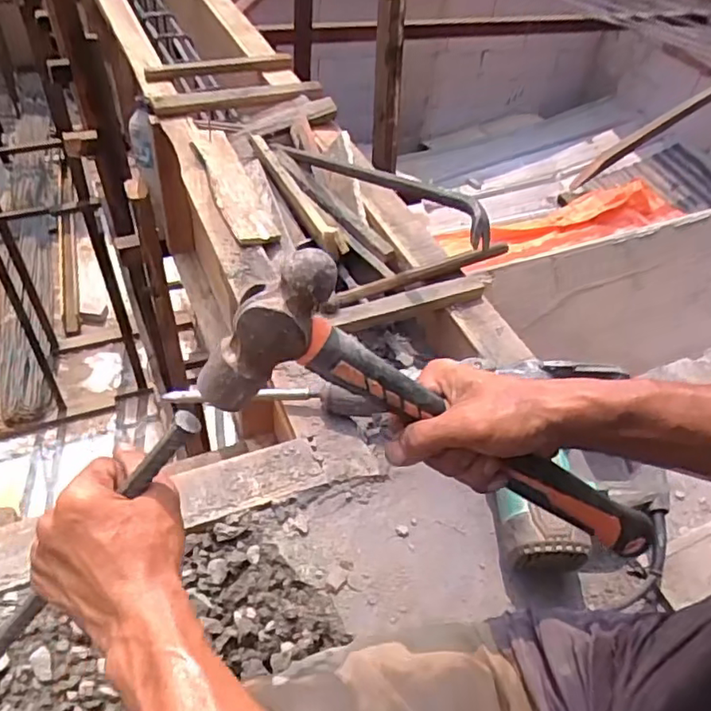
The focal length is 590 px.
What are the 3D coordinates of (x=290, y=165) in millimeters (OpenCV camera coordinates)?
(-112, -328, 1028)

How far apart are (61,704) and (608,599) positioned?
0.516 metres

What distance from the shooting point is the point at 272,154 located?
1040 millimetres

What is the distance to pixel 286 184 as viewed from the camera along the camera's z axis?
3.266 feet

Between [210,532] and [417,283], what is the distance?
43.6 centimetres

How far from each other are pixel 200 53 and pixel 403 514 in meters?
1.289

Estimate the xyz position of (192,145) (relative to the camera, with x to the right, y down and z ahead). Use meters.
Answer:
(-0.288, -0.371, 1.048)

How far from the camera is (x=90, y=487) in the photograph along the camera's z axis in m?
0.362

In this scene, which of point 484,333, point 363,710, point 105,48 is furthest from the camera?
point 105,48

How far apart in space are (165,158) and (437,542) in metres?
0.972

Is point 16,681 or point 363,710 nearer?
point 363,710

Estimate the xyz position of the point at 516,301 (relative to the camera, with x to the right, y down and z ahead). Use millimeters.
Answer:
(271, -90, 999)

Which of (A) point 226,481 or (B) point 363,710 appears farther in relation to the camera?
(A) point 226,481

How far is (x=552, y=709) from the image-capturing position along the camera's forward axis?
378mm

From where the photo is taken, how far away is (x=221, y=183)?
966mm

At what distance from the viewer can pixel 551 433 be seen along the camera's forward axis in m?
0.395

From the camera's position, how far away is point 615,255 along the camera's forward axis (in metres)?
1.096

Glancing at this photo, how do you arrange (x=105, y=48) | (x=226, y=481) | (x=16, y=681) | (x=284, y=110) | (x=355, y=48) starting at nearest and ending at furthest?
(x=16, y=681)
(x=226, y=481)
(x=284, y=110)
(x=105, y=48)
(x=355, y=48)

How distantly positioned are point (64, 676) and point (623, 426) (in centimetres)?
50.4

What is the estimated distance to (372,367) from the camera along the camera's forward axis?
0.377 meters

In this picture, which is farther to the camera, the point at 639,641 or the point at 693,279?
the point at 693,279

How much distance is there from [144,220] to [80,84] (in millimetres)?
534

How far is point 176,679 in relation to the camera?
0.305 metres
